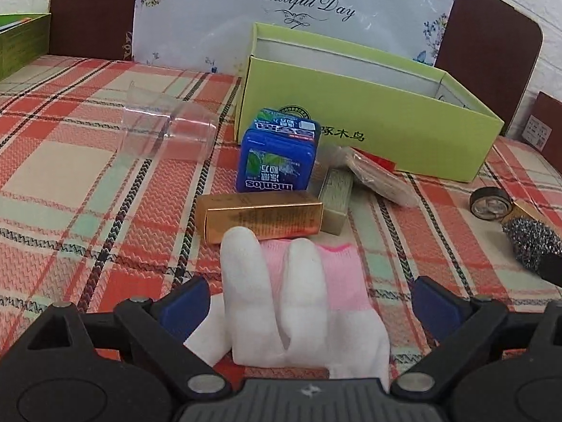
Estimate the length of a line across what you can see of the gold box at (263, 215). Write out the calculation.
Real span: about 8.3 cm
Edge pixels: (196, 219), (322, 213)
Apparent span = sqrt((322 - 196)^2 + (219 - 213)^2) = 126 px
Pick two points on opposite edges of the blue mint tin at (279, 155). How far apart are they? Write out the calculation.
Real span: about 5.2 cm
Edge pixels: (241, 147), (313, 162)
Apparent span = sqrt((313 - 241)^2 + (162 - 147)^2) = 74 px
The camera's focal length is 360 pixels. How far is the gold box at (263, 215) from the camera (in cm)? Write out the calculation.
Distance from the camera = focal length * real span / apparent span = 360 * 8.3 / 126 = 23.7 cm
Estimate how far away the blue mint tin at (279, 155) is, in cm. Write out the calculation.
Distance from the camera = focal length * real span / apparent span = 360 * 5.2 / 74 = 25.3 cm
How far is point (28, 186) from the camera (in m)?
0.21
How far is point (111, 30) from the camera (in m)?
0.44
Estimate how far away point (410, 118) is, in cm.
32.8
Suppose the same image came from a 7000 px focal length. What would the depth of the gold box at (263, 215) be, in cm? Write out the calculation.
Distance from the camera = focal length * real span / apparent span = 7000 * 8.3 / 126 = 461.1 cm
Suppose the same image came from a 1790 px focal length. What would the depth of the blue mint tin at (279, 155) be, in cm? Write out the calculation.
Distance from the camera = focal length * real span / apparent span = 1790 * 5.2 / 74 = 125.8 cm
